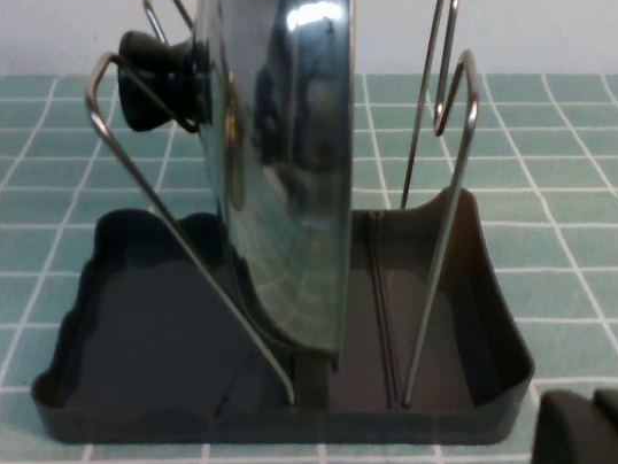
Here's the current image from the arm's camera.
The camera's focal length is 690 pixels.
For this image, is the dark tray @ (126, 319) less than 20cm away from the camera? No
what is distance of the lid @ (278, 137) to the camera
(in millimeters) 190mm
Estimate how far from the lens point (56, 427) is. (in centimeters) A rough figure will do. 30cm
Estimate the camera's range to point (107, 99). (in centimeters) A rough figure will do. 56cm
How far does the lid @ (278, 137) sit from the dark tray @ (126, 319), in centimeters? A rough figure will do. 21cm
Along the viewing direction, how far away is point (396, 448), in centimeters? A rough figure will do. 30cm
